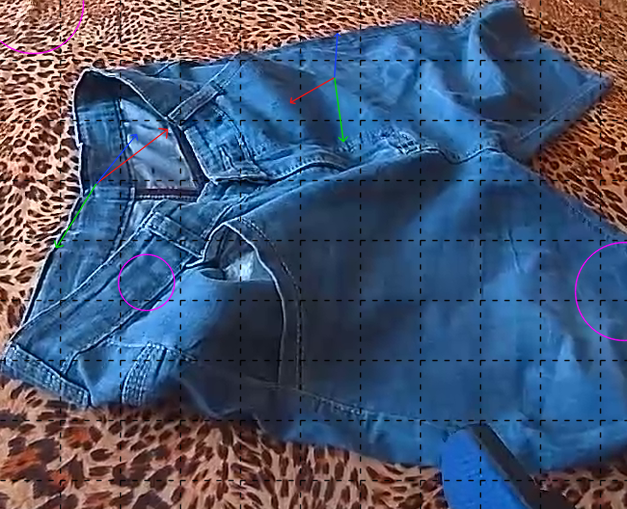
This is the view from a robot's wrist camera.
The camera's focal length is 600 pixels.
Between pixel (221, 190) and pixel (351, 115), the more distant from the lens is pixel (351, 115).
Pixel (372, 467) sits 29.2 cm from the camera.
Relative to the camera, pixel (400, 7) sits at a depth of 69.2 cm.
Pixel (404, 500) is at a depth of 28.4 cm.
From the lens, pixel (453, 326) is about 33.1 cm away.
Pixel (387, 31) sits 59.9 cm from the camera.
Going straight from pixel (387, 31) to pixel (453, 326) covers 38.5 cm.
